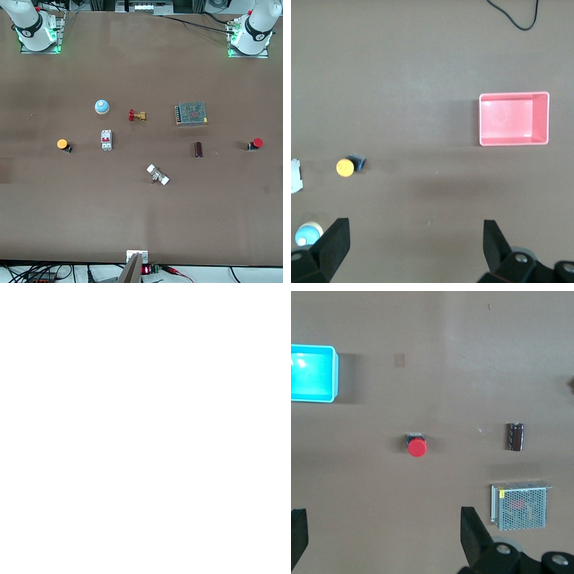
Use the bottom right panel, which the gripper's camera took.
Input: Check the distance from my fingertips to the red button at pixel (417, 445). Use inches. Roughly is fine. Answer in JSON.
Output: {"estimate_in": 14}
